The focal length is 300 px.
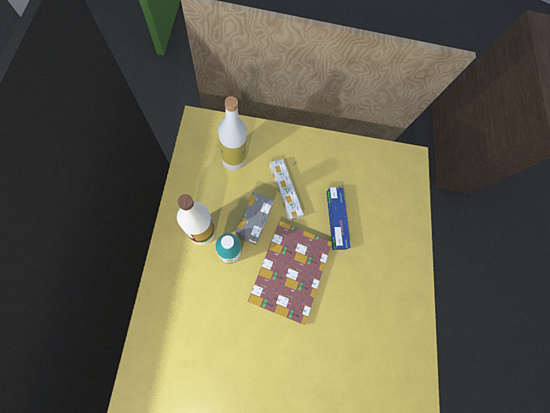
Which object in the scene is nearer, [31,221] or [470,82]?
[31,221]

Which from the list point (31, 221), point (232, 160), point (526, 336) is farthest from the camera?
point (526, 336)

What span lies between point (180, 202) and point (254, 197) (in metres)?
0.293

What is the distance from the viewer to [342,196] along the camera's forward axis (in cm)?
92.7

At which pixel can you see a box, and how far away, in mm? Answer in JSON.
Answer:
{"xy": [337, 219], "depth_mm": 903}

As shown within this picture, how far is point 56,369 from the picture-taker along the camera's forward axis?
792 mm

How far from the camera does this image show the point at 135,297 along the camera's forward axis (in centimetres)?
131.0

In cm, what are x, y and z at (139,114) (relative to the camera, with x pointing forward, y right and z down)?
(106.8, -49.0, -33.1)

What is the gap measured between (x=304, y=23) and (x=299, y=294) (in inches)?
30.78

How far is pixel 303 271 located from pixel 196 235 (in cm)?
32.6

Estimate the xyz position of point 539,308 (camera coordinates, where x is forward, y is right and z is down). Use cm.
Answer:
(165.9, 148.3, 56.9)

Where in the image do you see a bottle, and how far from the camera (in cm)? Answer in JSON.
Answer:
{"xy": [195, 220], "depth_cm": 67.0}

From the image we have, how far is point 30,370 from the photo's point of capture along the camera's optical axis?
0.690 meters

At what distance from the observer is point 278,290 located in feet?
2.738

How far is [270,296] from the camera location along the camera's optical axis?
0.827 meters

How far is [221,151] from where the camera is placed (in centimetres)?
86.4

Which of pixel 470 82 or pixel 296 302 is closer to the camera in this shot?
pixel 296 302

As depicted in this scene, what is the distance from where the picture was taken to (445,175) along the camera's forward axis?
5.712ft

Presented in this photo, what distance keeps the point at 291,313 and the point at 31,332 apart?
61.7cm

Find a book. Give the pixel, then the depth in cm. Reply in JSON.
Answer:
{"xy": [291, 272], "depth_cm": 85.3}
